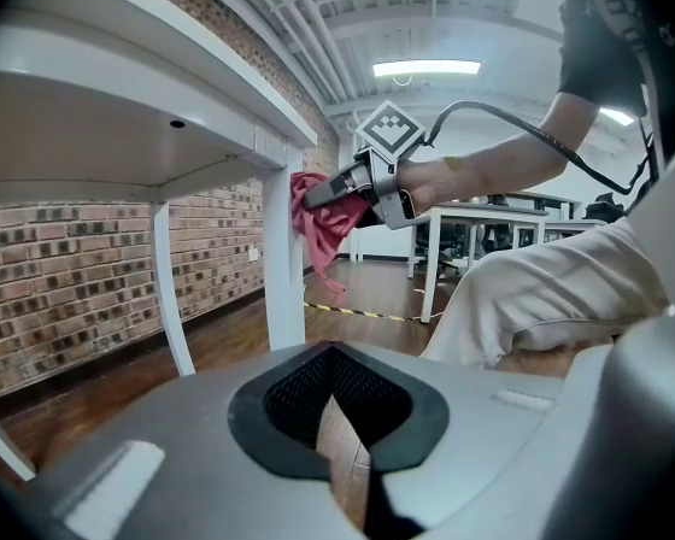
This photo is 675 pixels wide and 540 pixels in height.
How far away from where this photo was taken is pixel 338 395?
9.9cm

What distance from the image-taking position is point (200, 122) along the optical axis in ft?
0.35

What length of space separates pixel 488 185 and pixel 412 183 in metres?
0.12

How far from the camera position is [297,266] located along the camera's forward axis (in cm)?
30.2

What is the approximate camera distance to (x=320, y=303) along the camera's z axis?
4.721ft

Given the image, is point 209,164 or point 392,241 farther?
point 392,241

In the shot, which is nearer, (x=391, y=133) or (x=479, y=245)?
(x=391, y=133)

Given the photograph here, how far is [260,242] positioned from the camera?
1.40 meters

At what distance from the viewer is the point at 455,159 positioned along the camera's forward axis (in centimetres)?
19.7

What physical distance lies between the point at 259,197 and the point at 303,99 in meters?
1.51

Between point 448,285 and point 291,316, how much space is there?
80.47 inches

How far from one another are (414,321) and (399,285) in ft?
2.53

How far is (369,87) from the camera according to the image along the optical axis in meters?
1.90

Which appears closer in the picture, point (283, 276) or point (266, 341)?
point (283, 276)

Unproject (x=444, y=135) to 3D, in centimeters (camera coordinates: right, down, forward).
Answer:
(180.3, -216.8, 231.2)

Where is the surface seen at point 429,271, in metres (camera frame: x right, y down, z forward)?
(0.554, 0.017, 1.042)

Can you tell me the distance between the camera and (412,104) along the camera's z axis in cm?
188.1

